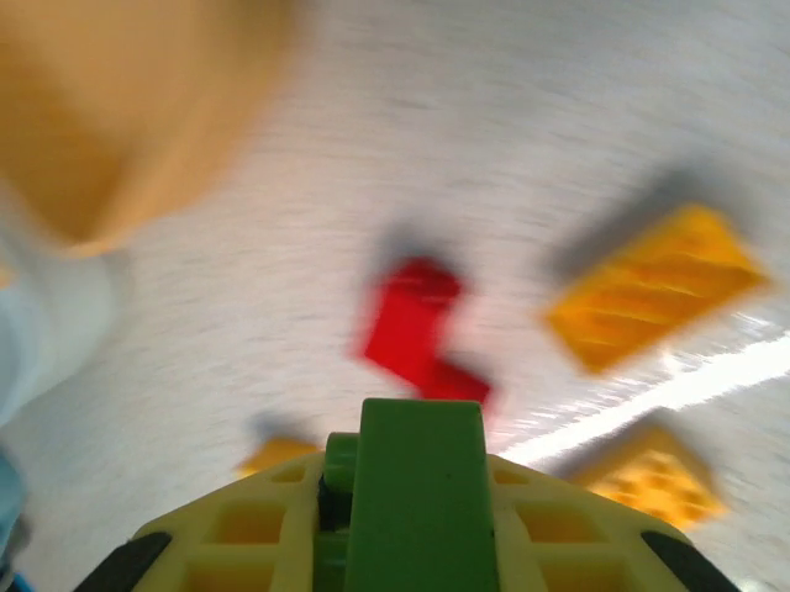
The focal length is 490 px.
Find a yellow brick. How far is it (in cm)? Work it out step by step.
Pixel: (689, 265)
Opposite edges: (570, 349), (736, 237)
Size in pixels = sqrt((736 - 570)^2 + (349 - 237)^2) = 200 px
Real size: about 6.1 cm
Depth = focal length * real size / size in pixels = 490 * 6.1 / 200 = 14.9 cm
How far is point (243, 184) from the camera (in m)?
0.232
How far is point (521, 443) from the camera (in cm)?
21.9
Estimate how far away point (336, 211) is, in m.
0.217
